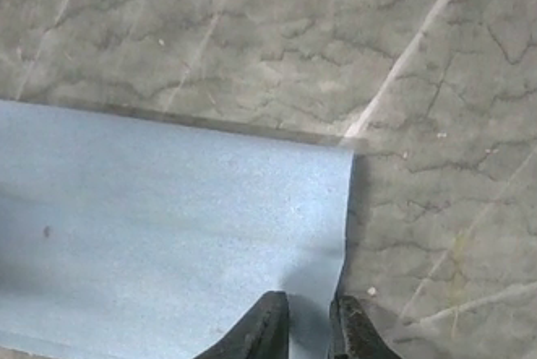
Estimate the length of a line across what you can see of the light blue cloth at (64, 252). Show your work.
Physical size ~ 6.6 cm
Opposite edges: (49, 355), (85, 112)
Apparent size = sqrt((85 - 49)**2 + (355 - 112)**2) = 246 px
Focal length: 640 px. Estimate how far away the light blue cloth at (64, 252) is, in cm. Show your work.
Depth = focal length * physical size / apparent size = 640 * 6.6 / 246 = 17.2 cm
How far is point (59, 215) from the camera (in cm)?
15.9
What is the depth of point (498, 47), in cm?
13.5
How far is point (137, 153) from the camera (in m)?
0.152
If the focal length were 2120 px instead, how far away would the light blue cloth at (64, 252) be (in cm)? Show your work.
Depth = focal length * physical size / apparent size = 2120 * 6.6 / 246 = 56.9 cm
